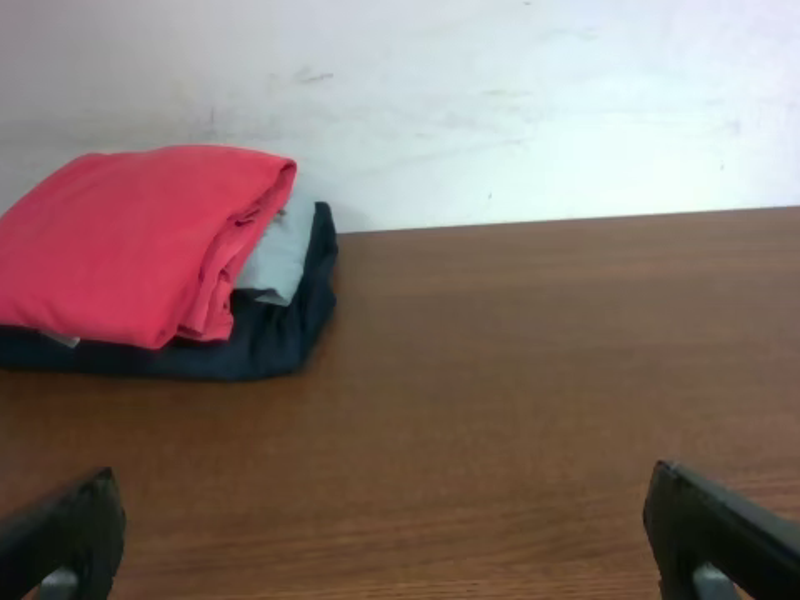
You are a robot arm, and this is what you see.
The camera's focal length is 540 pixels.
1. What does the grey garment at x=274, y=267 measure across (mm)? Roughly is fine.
around 35 millimetres
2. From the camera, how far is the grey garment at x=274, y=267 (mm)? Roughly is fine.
around 400 millimetres
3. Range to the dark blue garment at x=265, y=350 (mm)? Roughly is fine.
around 387 millimetres
